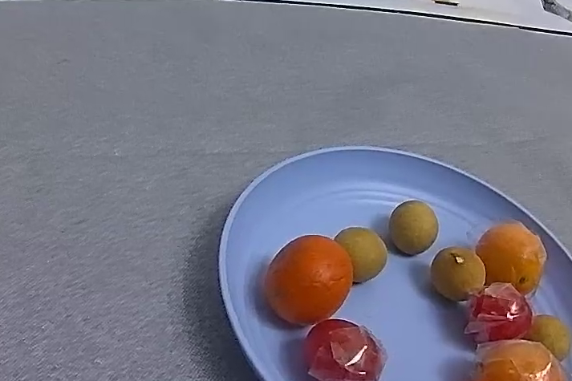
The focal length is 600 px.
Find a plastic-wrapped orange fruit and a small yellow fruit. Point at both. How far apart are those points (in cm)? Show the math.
Plastic-wrapped orange fruit: at (524, 367), depth ≈ 22.5 cm
Small yellow fruit: at (363, 245), depth ≈ 27.5 cm
Difference across the image ≈ 7.9 cm
Depth difference = 27.5 - 22.5 = 5.0 cm
Total distance = √(difference across the image² + depth difference²) = √(7.9² + 5.0²) = 9.3 cm
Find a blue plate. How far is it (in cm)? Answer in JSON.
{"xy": [327, 190], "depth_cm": 31.4}
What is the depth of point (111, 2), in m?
0.446
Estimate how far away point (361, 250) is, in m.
0.274
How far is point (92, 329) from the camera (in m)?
0.241
